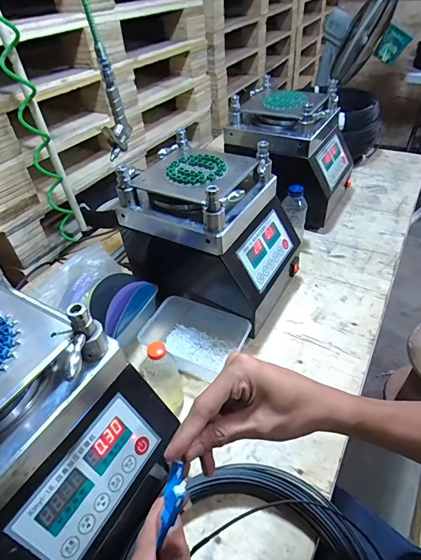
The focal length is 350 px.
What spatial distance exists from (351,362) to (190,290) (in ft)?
1.055

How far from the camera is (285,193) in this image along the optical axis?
76.5 cm

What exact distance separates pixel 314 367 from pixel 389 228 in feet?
1.655

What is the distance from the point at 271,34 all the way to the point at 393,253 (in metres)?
1.451

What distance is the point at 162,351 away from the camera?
50.8 centimetres

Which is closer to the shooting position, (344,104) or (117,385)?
(117,385)

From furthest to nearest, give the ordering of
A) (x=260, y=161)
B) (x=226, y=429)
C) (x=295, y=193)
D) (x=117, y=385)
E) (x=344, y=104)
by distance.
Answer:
(x=344, y=104) > (x=295, y=193) > (x=260, y=161) > (x=117, y=385) > (x=226, y=429)

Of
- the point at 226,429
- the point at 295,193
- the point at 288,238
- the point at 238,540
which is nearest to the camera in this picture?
the point at 226,429

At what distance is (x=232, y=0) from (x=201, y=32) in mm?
229

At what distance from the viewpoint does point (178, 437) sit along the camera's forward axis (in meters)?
0.266

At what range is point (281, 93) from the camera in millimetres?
845

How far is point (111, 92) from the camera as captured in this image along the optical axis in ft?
2.051

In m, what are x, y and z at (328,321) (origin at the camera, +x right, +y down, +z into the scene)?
(0.234, 0.083, 0.694)

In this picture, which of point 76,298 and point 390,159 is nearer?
point 76,298

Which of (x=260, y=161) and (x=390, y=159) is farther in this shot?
(x=390, y=159)

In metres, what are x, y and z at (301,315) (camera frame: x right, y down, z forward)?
(0.186, 0.072, 0.713)

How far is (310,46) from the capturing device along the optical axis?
2155mm

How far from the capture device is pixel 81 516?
35.3 centimetres

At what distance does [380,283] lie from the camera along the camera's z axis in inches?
30.08

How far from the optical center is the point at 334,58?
1710 mm

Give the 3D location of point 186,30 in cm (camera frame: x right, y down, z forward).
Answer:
(-8.2, -85.7, 120.3)

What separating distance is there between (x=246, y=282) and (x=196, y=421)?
0.348 m

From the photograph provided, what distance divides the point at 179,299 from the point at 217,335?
0.337 ft
